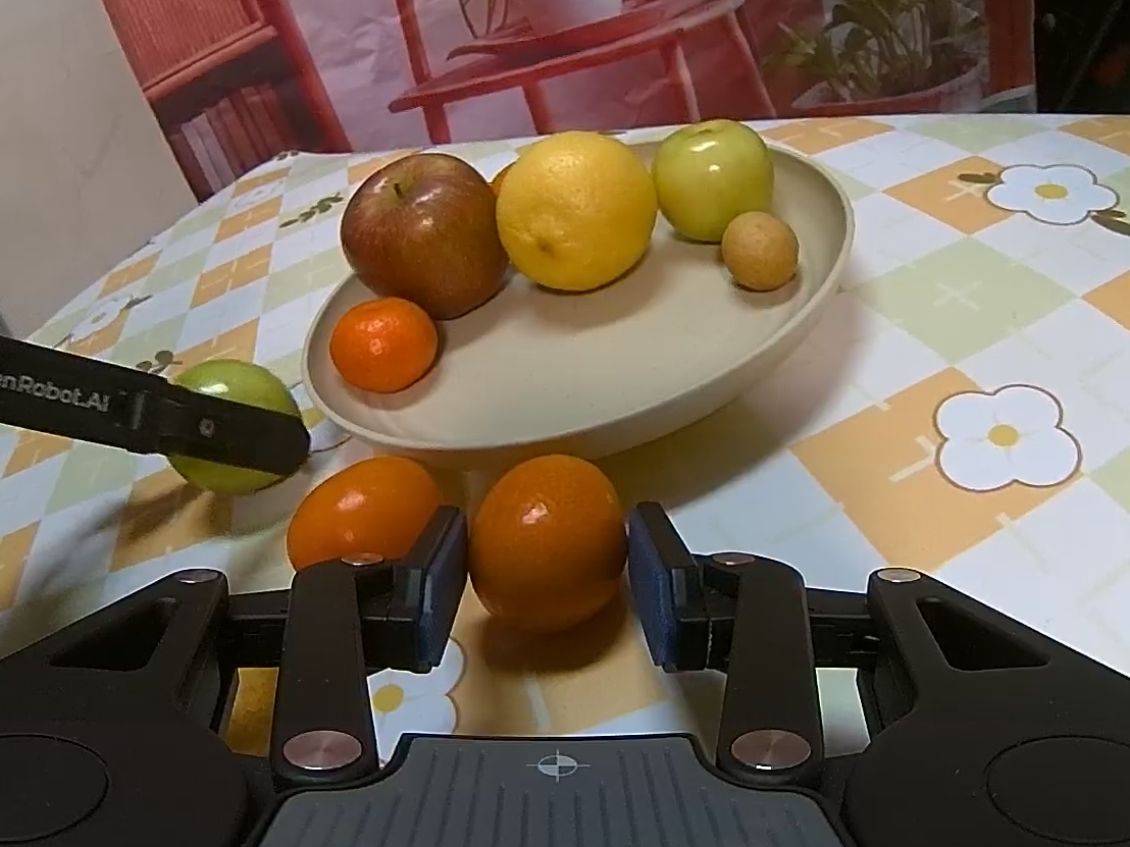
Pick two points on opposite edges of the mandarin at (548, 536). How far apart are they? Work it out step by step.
True span ≈ 3.7 cm
Edge pixels: (548, 455), (548, 635)
Apparent span = 635 - 455 = 180 px
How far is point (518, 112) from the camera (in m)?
0.913
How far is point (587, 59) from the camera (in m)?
0.893
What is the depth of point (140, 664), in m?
0.075
